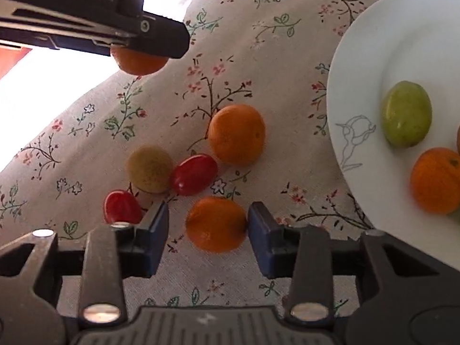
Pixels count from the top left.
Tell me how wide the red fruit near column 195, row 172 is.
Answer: Roughly 0.019 m.
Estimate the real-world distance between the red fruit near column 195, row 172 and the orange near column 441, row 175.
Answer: Roughly 0.125 m.
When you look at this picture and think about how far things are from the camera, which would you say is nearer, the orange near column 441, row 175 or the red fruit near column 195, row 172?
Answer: The orange.
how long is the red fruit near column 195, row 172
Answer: Roughly 0.028 m.
